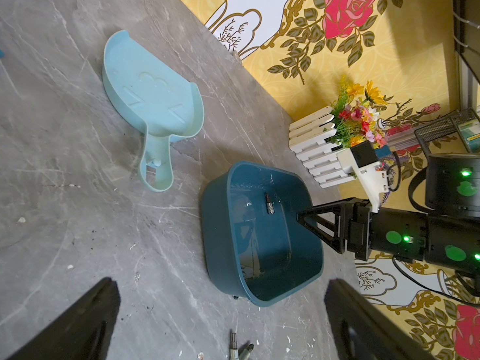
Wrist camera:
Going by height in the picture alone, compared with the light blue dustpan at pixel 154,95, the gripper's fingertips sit lower.
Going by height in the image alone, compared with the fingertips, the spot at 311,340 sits lower.
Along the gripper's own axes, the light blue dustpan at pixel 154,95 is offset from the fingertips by 8.9cm left, 3.4cm up and 24.9cm forward.
